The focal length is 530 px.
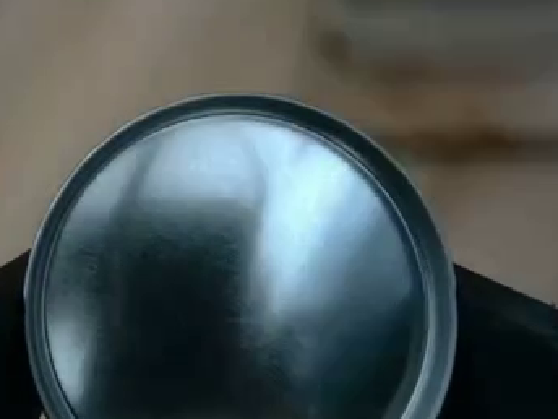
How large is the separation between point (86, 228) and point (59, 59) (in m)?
0.256

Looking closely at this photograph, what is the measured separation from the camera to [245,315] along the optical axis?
88 mm

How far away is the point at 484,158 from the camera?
303 mm

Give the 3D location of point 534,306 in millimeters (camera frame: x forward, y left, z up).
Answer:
(86, -37, -14)

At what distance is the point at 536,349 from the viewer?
75 mm

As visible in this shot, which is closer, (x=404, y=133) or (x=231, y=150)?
(x=231, y=150)

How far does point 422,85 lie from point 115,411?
0.267 m

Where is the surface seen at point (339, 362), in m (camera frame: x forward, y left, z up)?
(0.088, -0.009, -0.024)

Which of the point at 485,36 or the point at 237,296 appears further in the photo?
the point at 485,36

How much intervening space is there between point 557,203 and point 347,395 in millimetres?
256

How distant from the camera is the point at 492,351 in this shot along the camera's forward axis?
8.4 cm

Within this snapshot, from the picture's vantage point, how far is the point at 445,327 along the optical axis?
8.9cm

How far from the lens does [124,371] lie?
83mm

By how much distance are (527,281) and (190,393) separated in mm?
257

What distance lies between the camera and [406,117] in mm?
303

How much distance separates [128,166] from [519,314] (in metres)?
0.064

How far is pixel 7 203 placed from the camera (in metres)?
0.291

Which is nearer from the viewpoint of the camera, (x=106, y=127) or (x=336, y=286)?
(x=336, y=286)

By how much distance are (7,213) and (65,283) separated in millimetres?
244

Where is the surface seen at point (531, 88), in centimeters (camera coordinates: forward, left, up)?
(30.7, -13.5, 6.6)

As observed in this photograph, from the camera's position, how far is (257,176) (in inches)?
3.54
